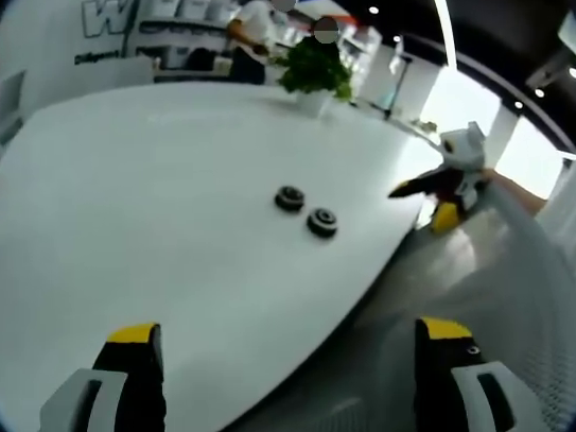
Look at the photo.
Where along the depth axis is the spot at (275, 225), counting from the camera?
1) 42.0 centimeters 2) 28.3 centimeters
2)
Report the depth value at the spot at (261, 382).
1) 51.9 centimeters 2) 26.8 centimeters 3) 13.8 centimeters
3)
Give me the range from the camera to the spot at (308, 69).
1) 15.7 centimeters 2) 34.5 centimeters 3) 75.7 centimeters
3)
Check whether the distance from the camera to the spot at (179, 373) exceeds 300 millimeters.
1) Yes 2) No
2)
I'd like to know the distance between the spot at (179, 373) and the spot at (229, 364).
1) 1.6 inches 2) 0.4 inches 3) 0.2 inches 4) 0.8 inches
1)
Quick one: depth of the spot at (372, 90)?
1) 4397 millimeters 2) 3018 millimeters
1)
